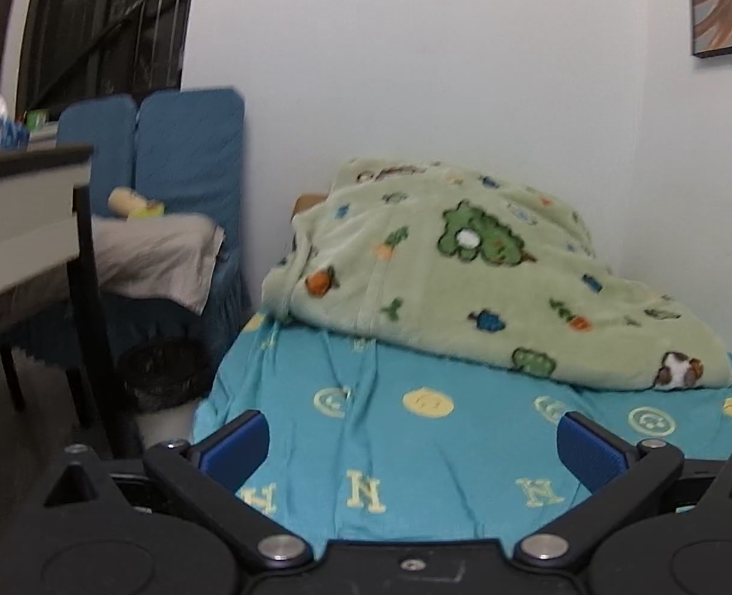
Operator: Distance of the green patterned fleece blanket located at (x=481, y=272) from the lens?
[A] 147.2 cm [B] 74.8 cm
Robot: B
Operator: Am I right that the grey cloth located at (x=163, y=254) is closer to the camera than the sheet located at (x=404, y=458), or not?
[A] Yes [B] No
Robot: B
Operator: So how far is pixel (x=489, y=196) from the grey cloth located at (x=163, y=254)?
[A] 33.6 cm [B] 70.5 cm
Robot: B
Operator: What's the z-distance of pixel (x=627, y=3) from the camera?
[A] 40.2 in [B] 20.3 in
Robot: A
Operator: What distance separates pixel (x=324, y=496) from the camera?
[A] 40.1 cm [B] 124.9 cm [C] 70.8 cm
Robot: A
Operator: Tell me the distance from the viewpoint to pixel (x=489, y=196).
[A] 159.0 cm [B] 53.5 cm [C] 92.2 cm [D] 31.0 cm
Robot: C
